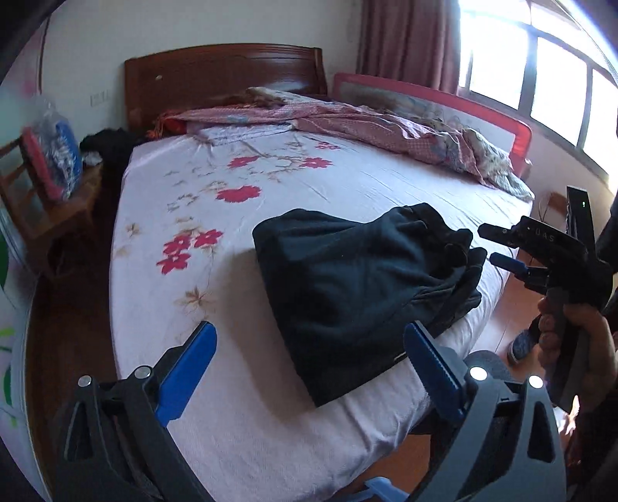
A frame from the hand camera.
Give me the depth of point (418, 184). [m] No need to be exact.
approx. 0.70m
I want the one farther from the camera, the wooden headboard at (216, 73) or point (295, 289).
the wooden headboard at (216, 73)
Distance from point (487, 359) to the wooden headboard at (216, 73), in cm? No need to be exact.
approx. 219cm
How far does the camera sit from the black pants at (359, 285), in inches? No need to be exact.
approx. 12in
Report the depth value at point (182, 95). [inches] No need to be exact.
approx. 50in
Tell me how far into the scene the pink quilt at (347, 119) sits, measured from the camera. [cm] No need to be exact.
approx. 106cm
